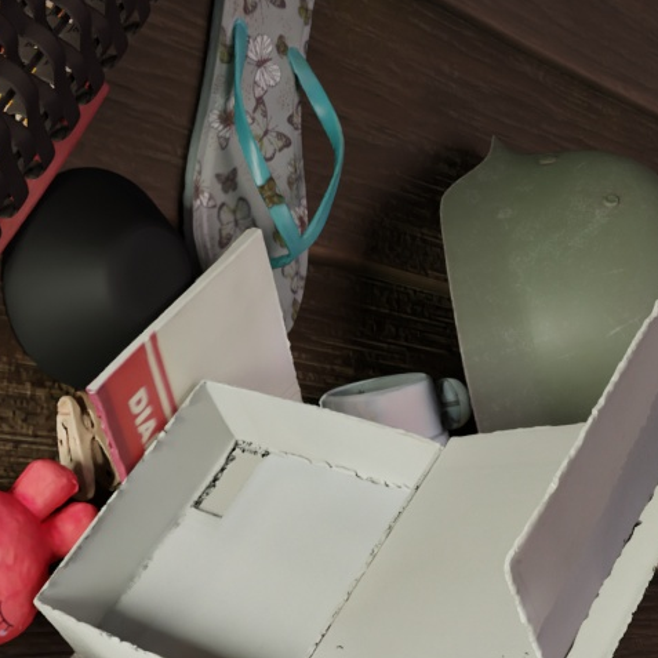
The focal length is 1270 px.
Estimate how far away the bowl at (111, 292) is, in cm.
69.0
